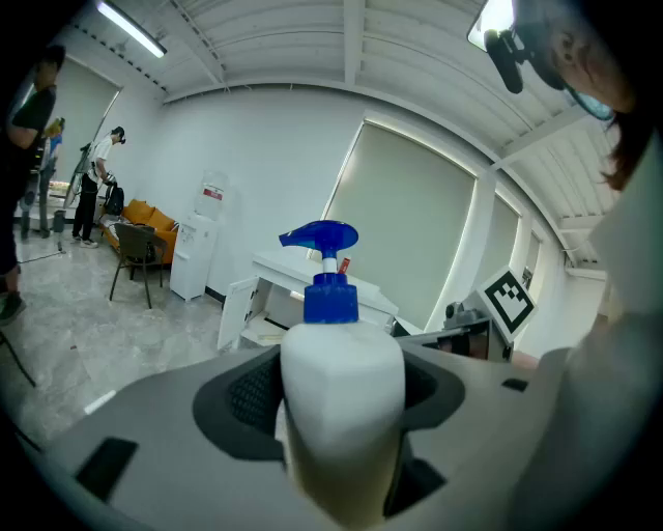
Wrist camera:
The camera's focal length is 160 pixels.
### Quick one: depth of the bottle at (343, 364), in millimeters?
73

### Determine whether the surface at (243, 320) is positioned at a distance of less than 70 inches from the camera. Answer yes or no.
yes

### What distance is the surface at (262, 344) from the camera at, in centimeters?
103.6

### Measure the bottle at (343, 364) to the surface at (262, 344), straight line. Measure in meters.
1.216

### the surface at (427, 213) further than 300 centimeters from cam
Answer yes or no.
no

